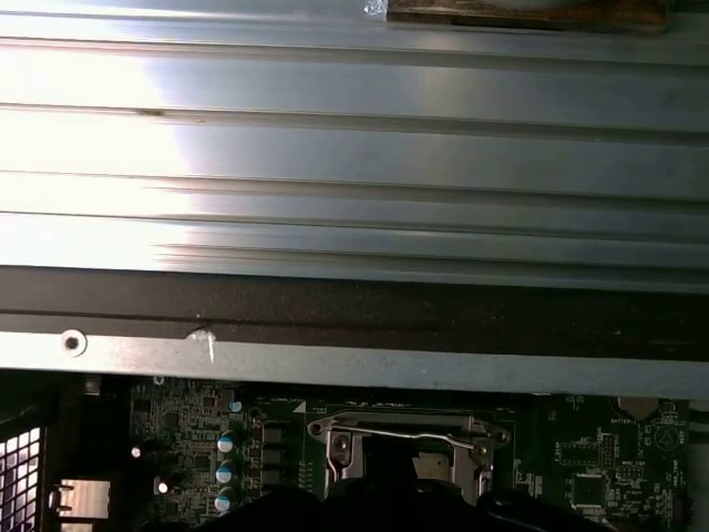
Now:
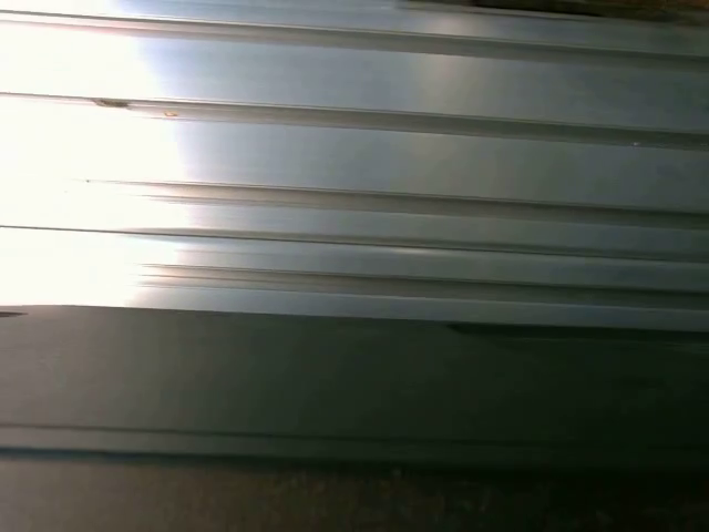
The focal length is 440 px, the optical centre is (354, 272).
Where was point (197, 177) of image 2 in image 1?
[225, 173]
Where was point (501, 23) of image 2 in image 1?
[480, 39]
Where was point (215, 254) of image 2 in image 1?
[239, 239]
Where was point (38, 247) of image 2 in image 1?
[89, 235]
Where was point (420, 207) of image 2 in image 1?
[414, 196]
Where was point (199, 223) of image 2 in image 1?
[226, 210]
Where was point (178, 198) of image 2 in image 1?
[208, 191]
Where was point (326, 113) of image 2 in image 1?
[332, 117]
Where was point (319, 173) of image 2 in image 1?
[327, 168]
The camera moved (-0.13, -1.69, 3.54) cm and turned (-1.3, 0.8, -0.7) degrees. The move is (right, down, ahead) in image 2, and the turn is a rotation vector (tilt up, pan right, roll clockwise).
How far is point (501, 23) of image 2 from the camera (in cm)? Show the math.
Match in image 1: (480, 39)
Lens distortion: small
Corrected for the turn = (480, 39) rotated by (1.3, -0.8, 0.7) degrees = (478, 29)
Disparity in x = 478 − 501 = -23 px
Pixels from centre = 478 − 354 = 124 px
Depth = (focal length × move right − pixels from centre × move ahead) / disparity = (440 × (-0.13) − 124 × 3.54) / (-23) = (-57.2 − 438.96) / (-23) = -496.16 / (-23) = 21.6 cm
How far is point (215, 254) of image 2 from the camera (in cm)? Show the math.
Match in image 1: (239, 239)
Lens distortion: small
Corrected for the turn = (239, 239) rotated by (1.3, -0.8, 0.7) degrees = (233, 227)
Disparity in y = 227 − 254 = -27 px
Pixels from centre = 227 − 272 = -45 px
Depth = (focal length × move down − pixels from centre × move ahead) / disparity = (440 × (-1.69) − (-45) × 3.54) / (-27) = (-743.6 − (-159.3)) / (-27) = -584.3 / (-27) = 21.6 cm
